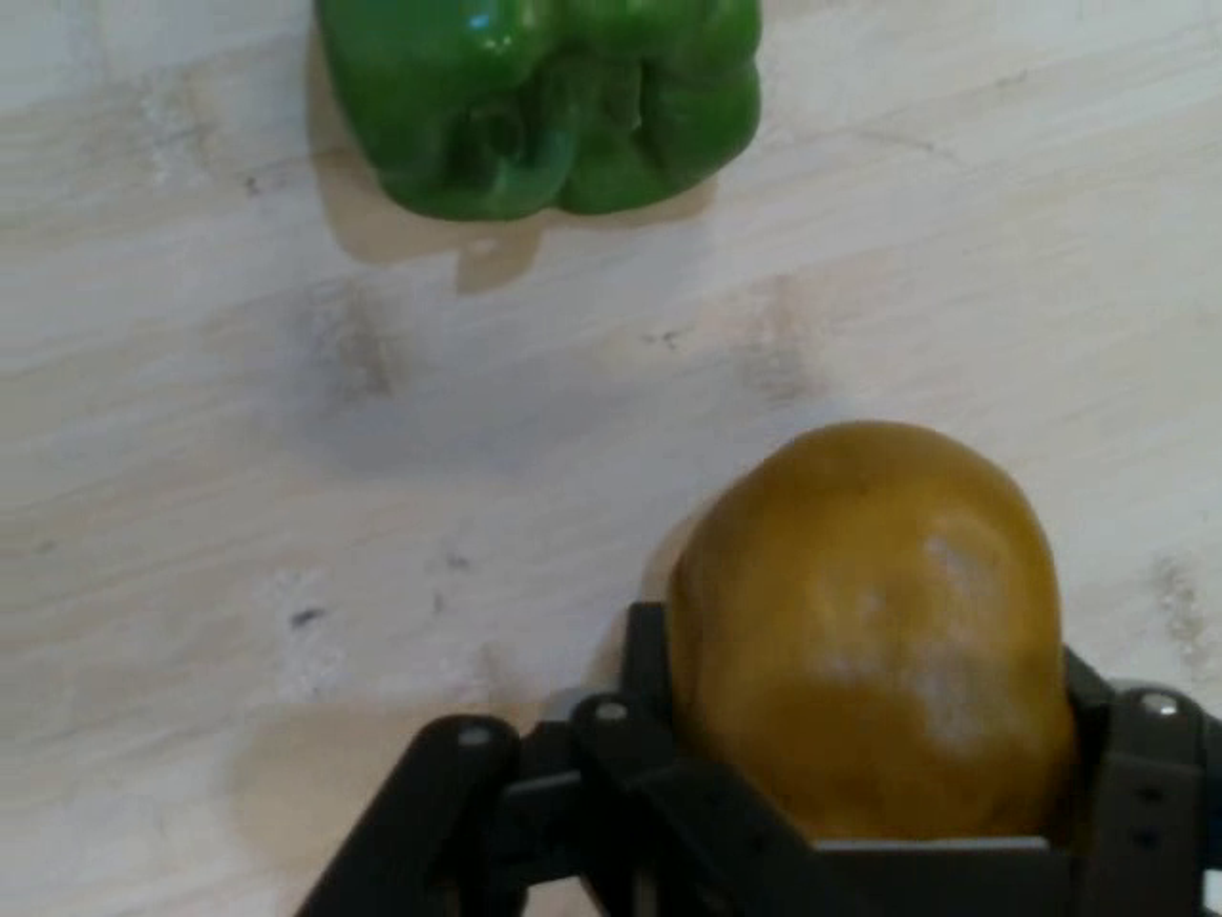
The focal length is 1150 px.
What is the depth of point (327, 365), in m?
0.215
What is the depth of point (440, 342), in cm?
21.7
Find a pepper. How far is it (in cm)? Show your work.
Position in the image: (489, 109)
Endpoints: (342, 109), (758, 109)
Apparent size = 758 - 342 = 416 px
Real size ≈ 6.8 cm
Distance from the camera = focal length × real size / apparent size = 1150 × 6.8 / 416 = 18.8 cm
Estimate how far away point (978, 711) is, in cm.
13.8
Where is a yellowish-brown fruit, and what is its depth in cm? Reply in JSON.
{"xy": [863, 621], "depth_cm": 14.3}
